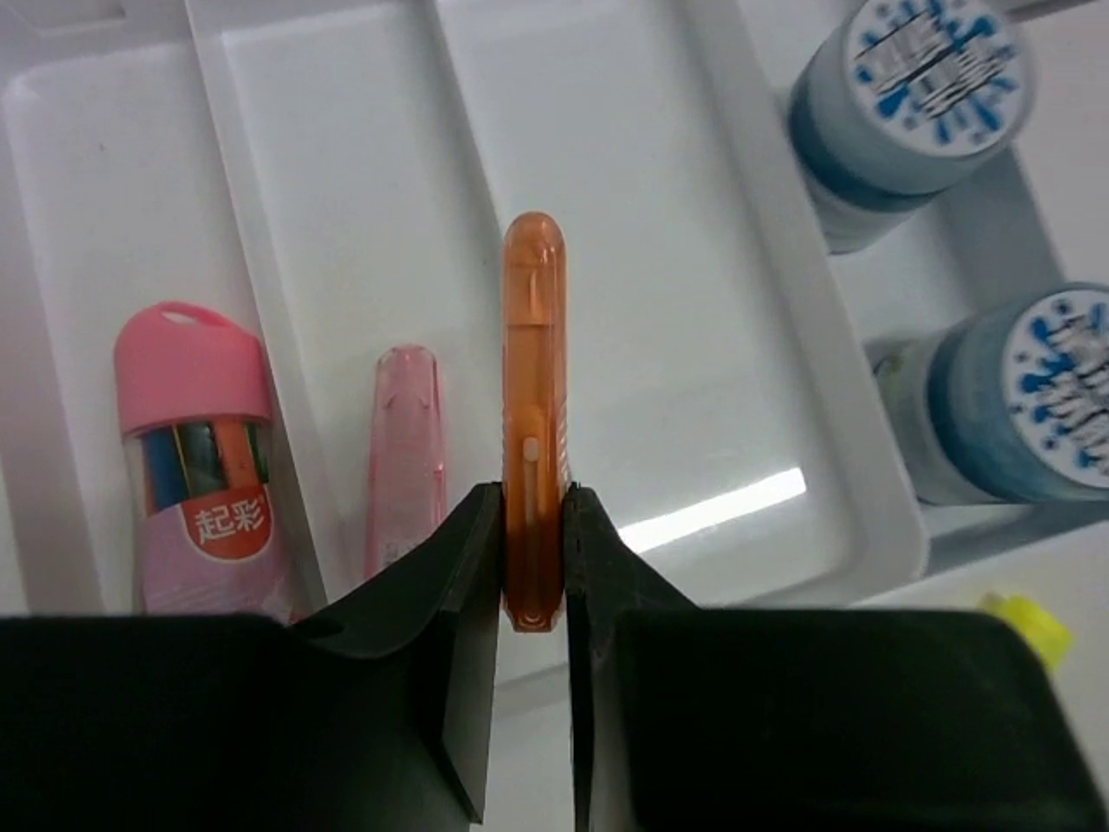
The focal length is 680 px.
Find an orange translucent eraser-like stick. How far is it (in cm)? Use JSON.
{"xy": [532, 416], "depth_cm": 12.3}
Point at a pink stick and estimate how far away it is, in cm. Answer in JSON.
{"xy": [404, 455], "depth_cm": 23.0}
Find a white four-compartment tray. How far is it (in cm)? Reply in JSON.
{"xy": [742, 226], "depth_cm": 26.1}
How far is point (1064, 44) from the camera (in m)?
0.295
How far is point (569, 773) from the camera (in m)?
0.228
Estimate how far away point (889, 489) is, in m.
0.225
